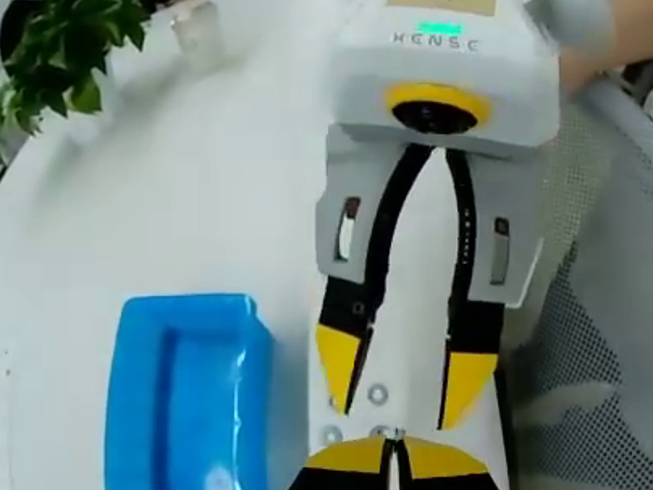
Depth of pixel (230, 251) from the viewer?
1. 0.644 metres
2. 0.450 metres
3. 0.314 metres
3
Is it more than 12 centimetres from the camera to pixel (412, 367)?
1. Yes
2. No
1
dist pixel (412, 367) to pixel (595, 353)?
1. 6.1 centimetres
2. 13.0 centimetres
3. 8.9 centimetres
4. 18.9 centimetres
2
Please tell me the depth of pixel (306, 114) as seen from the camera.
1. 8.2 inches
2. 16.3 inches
2
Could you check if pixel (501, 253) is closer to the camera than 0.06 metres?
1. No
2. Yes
1
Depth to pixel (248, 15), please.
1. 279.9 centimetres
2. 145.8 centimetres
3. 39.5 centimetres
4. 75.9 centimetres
4
